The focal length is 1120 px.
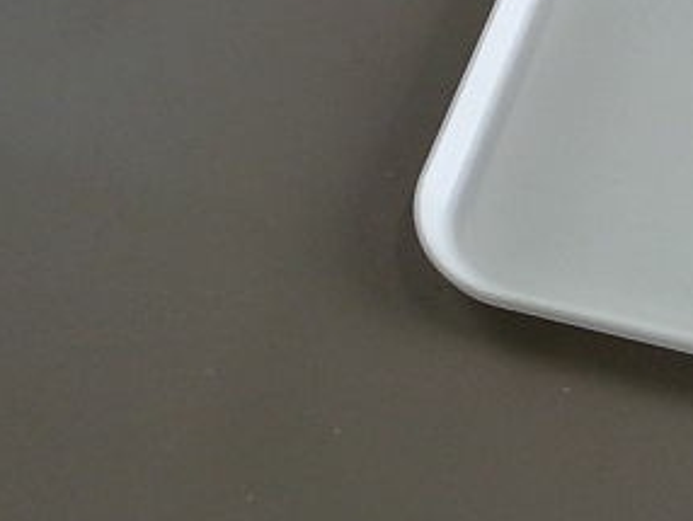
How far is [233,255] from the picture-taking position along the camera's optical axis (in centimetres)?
35.3

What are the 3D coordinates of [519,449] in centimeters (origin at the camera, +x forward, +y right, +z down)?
(29.9, 4.6, 5.0)

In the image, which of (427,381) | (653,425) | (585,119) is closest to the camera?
(653,425)

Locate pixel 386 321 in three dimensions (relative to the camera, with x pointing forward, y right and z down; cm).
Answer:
(32.8, 1.2, 1.8)

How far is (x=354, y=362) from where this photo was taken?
0.324 m

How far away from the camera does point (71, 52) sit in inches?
16.36

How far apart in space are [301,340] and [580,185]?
0.095 m

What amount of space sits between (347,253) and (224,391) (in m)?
0.054

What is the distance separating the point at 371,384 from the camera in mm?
320

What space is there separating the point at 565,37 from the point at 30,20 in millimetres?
203

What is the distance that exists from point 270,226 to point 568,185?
9.4 cm

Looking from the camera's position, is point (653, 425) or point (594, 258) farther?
point (594, 258)

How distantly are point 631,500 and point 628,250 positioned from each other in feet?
0.236

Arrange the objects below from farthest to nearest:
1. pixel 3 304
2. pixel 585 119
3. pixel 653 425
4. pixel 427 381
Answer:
1. pixel 3 304
2. pixel 585 119
3. pixel 427 381
4. pixel 653 425

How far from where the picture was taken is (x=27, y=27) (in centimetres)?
42.8

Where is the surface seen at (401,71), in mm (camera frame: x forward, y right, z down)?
(371, 18, -63)

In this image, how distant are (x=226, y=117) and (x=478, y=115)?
8.8cm

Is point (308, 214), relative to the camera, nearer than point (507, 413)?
No

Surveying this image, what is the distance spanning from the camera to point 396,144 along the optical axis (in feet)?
1.173

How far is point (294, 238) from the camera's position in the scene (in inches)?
13.79

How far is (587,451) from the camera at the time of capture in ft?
0.962

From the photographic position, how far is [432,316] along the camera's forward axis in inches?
12.78

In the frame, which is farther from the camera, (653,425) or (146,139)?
(146,139)
